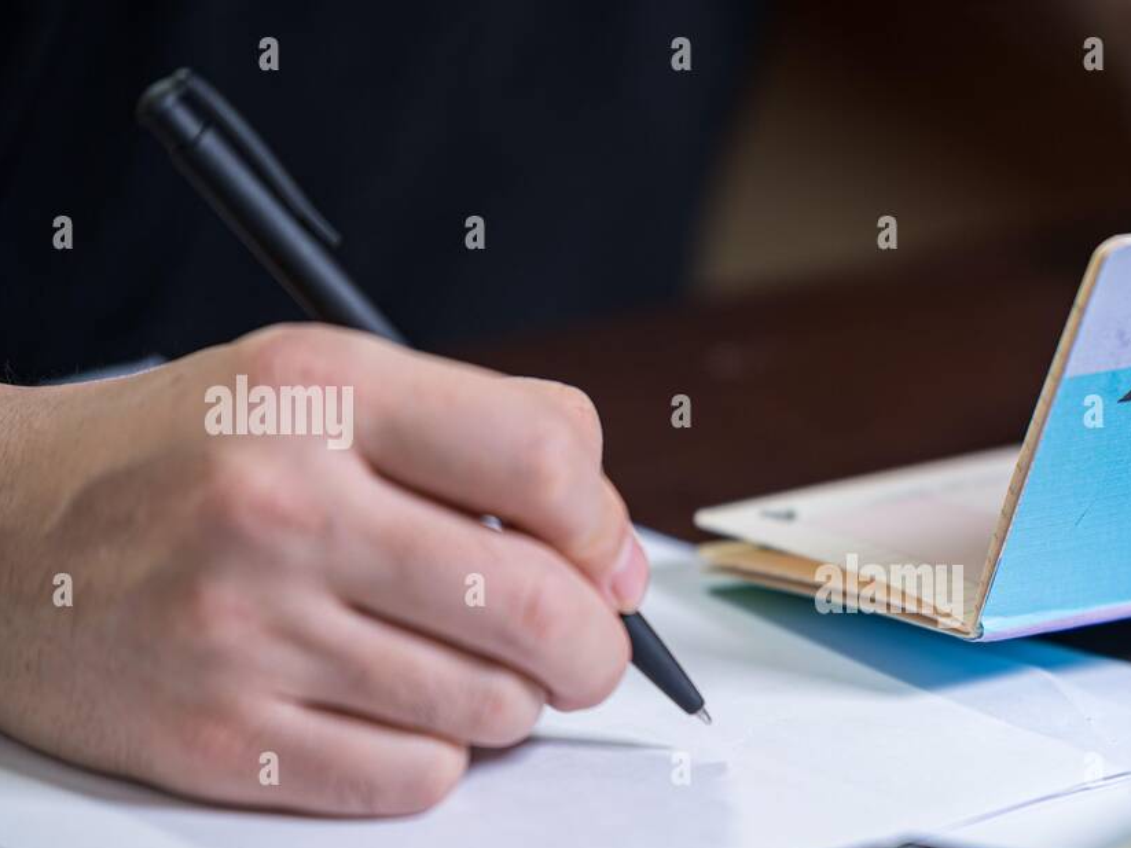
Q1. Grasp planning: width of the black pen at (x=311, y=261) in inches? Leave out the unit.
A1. 0.4

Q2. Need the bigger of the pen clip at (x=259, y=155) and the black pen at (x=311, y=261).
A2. black pen

